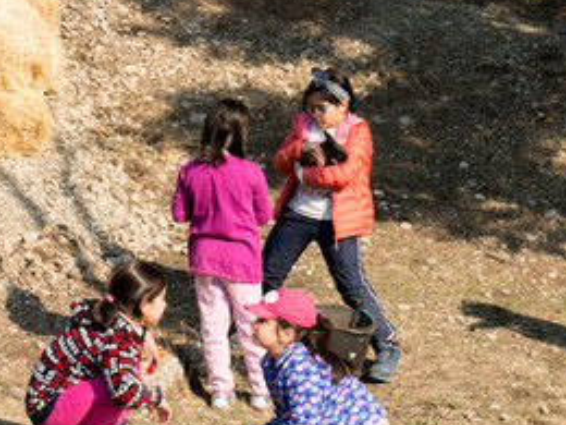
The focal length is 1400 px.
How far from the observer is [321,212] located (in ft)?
26.6

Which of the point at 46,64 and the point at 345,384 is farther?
the point at 46,64

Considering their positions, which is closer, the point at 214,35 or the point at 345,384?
the point at 345,384

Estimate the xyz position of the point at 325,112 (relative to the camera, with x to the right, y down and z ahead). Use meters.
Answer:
(0.24, -0.56, 7.88)

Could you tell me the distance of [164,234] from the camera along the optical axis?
34.3 ft

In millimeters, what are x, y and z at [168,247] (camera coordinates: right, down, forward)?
(-833, 254, 10330)

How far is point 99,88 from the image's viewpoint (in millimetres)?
12211

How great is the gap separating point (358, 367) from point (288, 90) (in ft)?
15.4

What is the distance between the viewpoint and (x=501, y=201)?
11.2m

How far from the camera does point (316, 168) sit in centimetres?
795

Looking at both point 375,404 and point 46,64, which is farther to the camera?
point 46,64

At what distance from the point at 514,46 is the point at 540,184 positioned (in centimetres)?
206

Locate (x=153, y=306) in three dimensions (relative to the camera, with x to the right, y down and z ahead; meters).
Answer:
(-0.58, 0.42, 6.33)

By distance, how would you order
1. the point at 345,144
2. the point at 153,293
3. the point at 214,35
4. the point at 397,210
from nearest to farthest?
the point at 153,293 < the point at 345,144 < the point at 397,210 < the point at 214,35

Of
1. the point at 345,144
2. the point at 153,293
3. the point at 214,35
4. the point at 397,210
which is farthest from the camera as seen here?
the point at 214,35

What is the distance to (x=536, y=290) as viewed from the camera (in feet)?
33.3

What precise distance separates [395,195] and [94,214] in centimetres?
243

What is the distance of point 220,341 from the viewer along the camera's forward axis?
7.94 m

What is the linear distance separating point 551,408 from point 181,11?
20.9 ft

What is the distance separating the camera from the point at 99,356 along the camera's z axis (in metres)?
6.42

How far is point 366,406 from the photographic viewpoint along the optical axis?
6.75 metres

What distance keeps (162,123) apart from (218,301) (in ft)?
14.0

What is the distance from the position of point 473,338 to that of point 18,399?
3076 millimetres
